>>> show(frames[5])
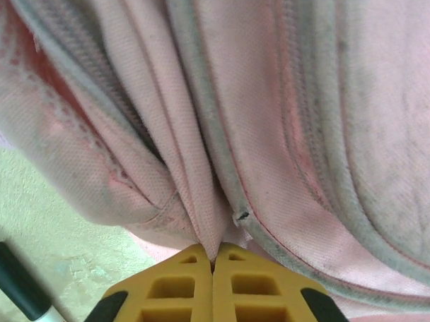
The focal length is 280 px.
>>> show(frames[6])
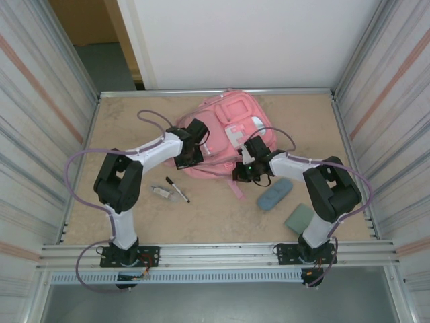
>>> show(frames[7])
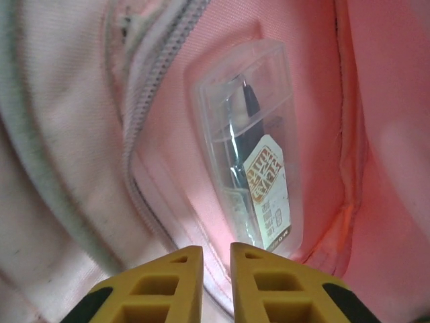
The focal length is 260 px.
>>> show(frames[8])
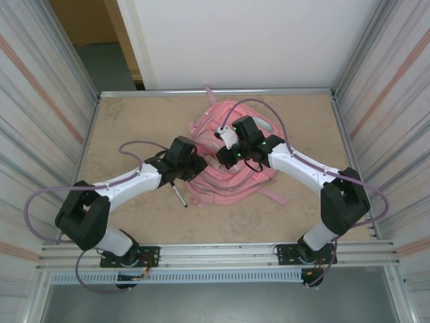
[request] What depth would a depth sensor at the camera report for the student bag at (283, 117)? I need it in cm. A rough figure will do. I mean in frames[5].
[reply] Its depth is about 9 centimeters.
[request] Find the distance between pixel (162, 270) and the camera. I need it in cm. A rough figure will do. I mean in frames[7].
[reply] That's 7 centimeters.
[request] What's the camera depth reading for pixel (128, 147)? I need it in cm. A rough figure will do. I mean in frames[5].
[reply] Looks like 8 centimeters.
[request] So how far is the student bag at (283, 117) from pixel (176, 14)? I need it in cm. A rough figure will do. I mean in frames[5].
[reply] Somewhere around 5 centimeters.
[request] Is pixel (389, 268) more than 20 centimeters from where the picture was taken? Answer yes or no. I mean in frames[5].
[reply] No
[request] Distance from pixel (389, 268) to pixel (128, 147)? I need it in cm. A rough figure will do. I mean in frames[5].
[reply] Close to 11 centimeters.
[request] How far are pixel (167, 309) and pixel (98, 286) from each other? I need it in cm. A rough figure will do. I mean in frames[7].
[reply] Estimated: 2 centimeters.
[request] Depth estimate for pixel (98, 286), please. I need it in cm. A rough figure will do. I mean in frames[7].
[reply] Looks like 7 centimeters.
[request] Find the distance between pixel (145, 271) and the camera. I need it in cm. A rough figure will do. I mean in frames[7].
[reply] Around 7 centimeters.
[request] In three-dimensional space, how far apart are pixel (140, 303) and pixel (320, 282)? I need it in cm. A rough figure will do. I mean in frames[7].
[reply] Best guess: 4 centimeters.
